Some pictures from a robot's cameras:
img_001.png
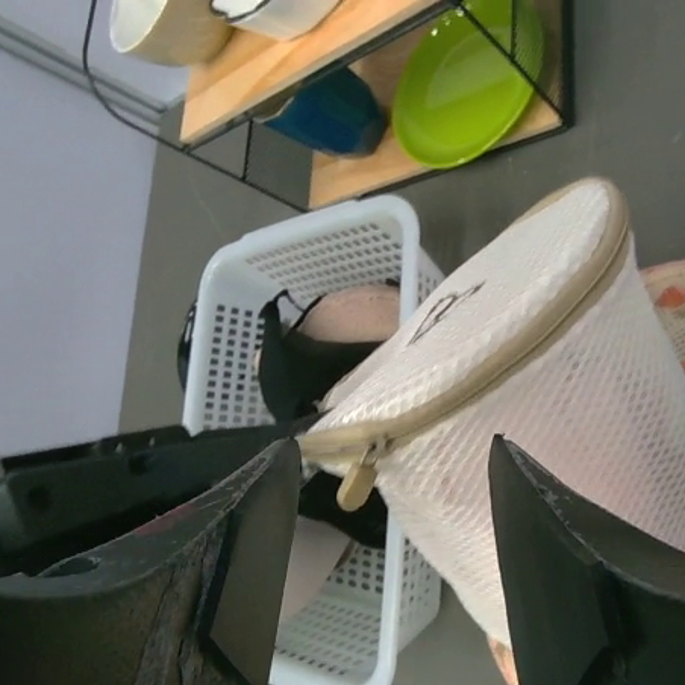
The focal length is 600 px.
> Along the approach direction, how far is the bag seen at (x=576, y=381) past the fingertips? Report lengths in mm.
45mm in the pointing direction.
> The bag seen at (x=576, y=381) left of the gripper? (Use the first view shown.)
No
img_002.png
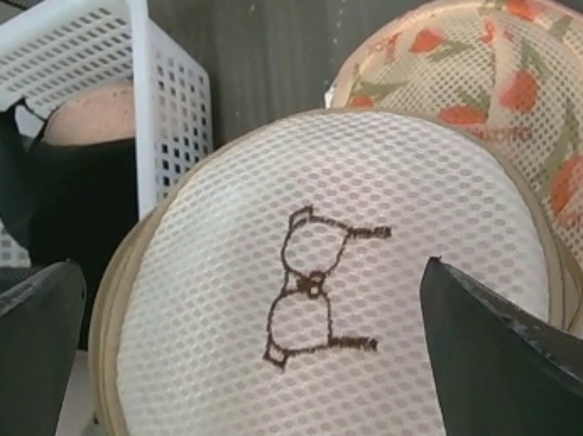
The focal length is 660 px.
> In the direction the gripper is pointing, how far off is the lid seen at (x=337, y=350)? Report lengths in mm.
Still 13mm.
